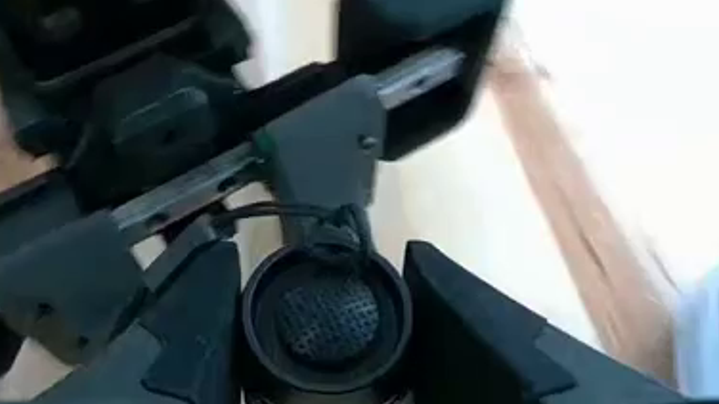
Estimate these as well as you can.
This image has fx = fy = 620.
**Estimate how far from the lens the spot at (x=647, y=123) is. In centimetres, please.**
Looks like 27.4 cm.

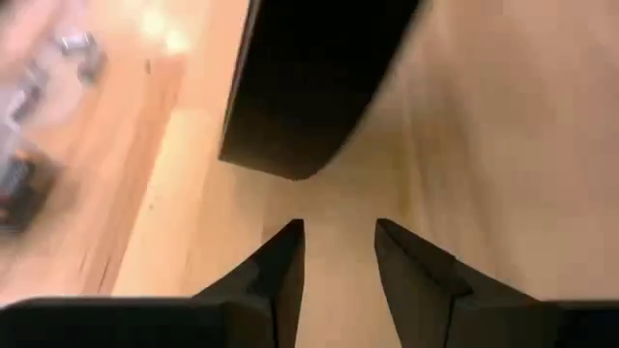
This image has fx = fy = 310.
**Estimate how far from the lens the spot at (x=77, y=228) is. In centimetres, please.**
Looks like 22.1 cm.

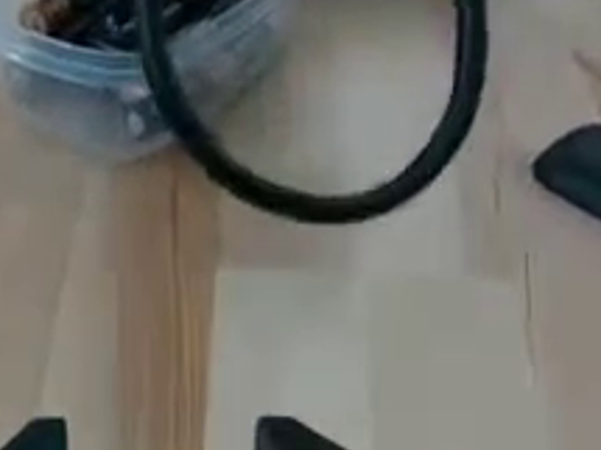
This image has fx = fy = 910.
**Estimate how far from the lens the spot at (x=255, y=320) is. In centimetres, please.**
Looks like 27.1 cm.

